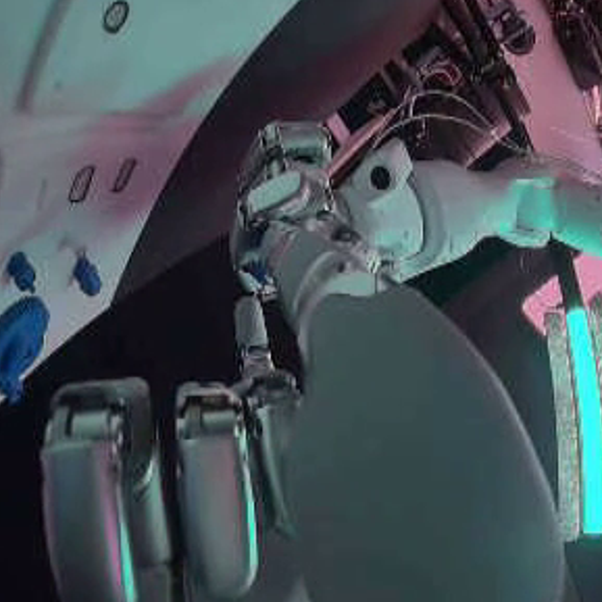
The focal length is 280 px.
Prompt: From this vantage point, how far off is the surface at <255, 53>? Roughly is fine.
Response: 20 centimeters

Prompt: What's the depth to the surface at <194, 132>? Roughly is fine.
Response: 22 centimeters

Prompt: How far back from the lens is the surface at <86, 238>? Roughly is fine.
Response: 18 centimeters

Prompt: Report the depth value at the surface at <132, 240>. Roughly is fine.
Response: 27 centimeters

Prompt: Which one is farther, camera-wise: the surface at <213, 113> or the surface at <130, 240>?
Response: the surface at <130, 240>

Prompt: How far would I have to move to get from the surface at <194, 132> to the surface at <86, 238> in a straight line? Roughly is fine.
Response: 11 centimeters

